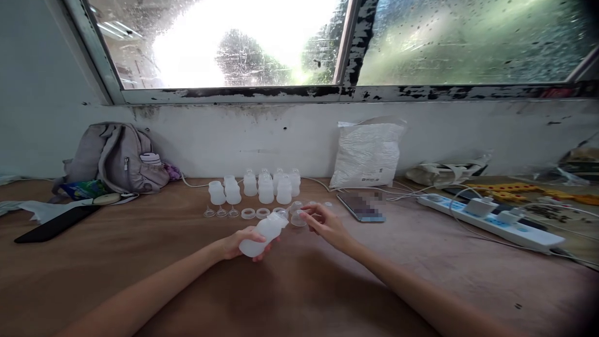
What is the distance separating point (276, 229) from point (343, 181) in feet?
1.395

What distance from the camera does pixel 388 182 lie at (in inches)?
27.59

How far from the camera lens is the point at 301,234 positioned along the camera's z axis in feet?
1.338

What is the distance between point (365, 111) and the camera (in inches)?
26.64

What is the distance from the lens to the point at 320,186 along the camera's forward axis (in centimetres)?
68.8

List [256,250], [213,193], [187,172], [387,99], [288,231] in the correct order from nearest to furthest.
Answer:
[256,250], [288,231], [213,193], [187,172], [387,99]

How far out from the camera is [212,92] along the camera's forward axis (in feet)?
1.788

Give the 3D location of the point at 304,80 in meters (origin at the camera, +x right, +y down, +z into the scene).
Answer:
(0.112, -3.599, 5.020)

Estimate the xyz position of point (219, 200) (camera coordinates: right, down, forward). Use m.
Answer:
(-0.266, 0.146, 0.470)

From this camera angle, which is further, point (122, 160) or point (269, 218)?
point (122, 160)

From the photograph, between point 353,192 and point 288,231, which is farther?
point 353,192

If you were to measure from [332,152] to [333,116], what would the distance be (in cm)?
18.9

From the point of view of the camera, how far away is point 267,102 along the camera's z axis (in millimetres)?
614

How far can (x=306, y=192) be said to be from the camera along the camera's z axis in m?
0.627

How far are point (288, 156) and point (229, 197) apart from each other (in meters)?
0.341

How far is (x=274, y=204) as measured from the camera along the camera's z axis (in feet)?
1.680

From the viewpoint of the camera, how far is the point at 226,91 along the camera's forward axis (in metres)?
0.553

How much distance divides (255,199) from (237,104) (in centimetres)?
48.1

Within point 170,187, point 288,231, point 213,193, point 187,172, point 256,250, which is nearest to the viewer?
point 256,250

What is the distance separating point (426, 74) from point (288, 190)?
80.4cm

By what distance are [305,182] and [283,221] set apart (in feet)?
1.408

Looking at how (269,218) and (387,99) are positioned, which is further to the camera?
(387,99)

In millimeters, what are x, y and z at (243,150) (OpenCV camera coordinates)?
(-242, -104, 644)
